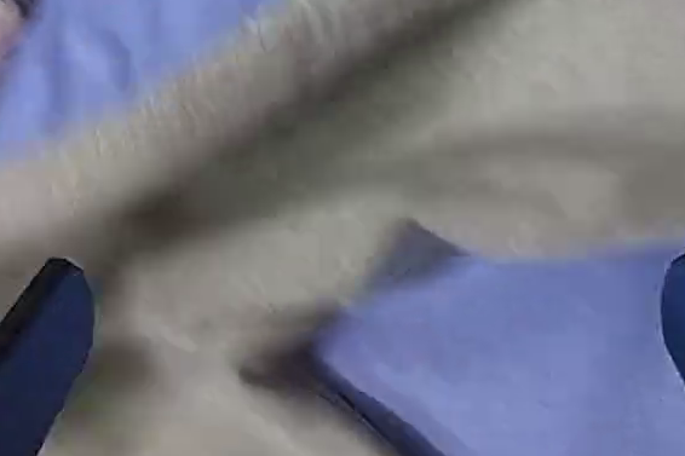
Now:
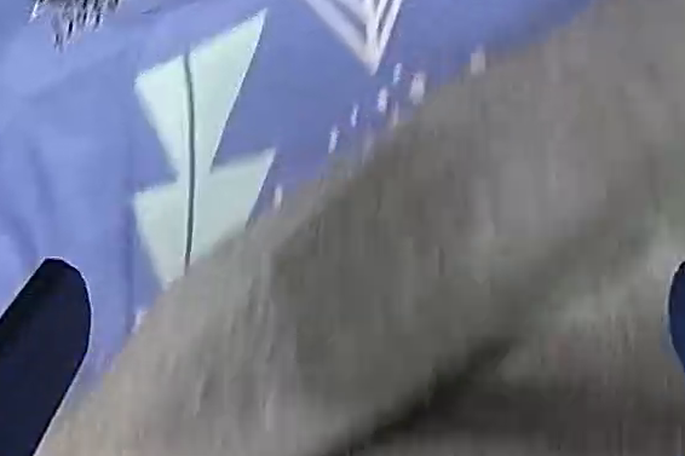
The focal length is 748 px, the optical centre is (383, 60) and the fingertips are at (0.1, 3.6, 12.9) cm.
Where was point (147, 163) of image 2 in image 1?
out of view
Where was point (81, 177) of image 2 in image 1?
[195, 5]
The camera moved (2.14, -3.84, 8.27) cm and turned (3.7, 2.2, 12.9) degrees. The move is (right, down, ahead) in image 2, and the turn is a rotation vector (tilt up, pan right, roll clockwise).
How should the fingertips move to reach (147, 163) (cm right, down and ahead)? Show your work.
In image 1: out of view, so can't triangulate
Depth ~ 30.7 cm
Right of the camera ~ -10.1 cm
Down from the camera ~ 4.4 cm
Offset = (right, down, depth) - fingertips = (-10.1, 4.4, 30.7) - (0.1, 3.6, 12.9) = (-10.2, 0.8, 17.8) cm
Between the fingers? no
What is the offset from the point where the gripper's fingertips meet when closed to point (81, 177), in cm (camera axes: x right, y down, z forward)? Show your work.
In image 1: (195, 5)
Lens distortion: too large to triangulate
Depth ~ 34.7 cm
Right of the camera ~ -15.0 cm
Down from the camera ~ 5.8 cm
Offset = (right, down, depth) - fingertips = (-15.0, 5.8, 34.7) - (0.1, 3.6, 12.9) = (-15.1, 2.2, 21.8) cm
Between the fingers? no
